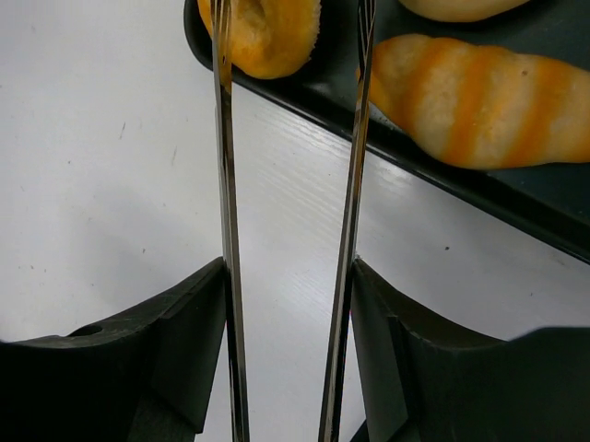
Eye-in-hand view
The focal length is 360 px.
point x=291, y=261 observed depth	267 mm
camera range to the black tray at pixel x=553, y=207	190 mm
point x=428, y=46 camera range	180 mm
